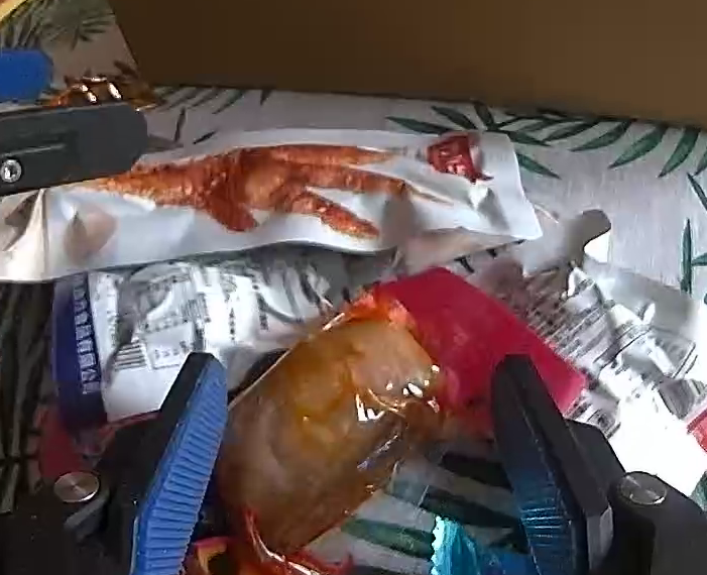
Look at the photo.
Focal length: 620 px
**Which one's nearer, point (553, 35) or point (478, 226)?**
point (478, 226)

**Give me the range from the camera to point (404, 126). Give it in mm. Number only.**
222

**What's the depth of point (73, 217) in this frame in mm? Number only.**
172

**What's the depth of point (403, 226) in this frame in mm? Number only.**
158

